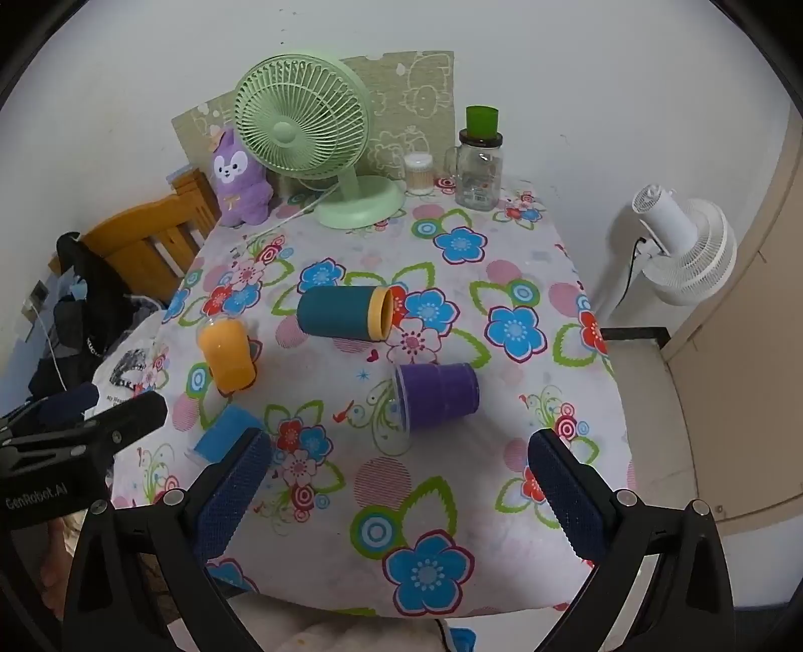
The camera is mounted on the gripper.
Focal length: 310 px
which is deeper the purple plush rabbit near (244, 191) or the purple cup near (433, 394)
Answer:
The purple plush rabbit
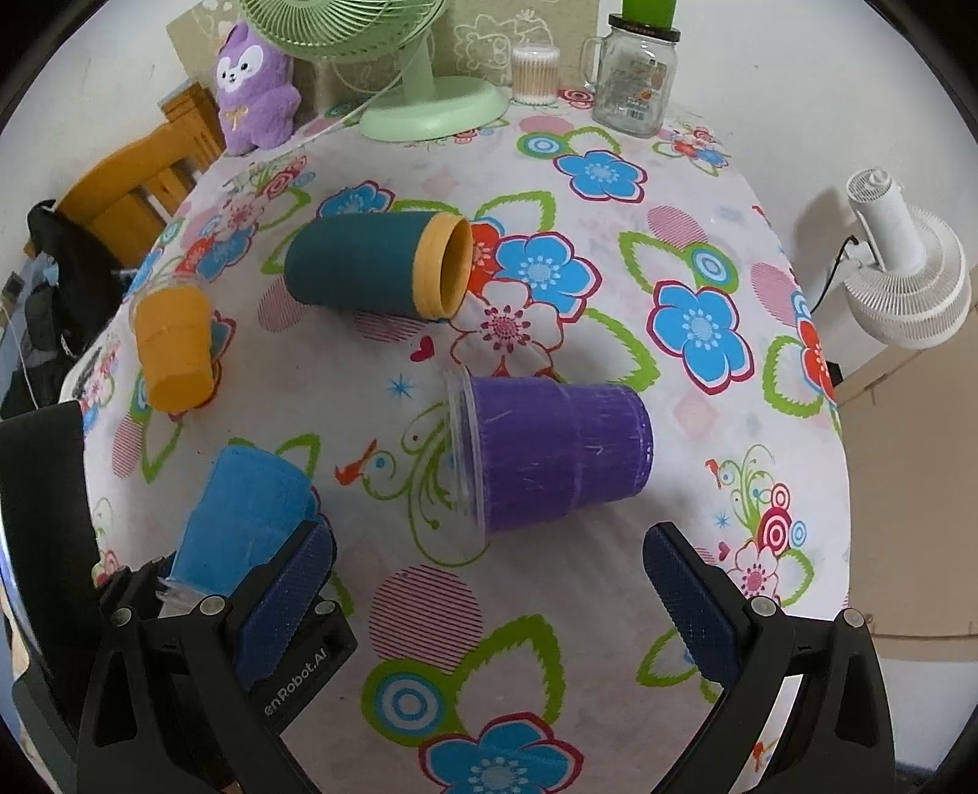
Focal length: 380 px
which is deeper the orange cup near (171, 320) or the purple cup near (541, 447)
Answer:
The orange cup
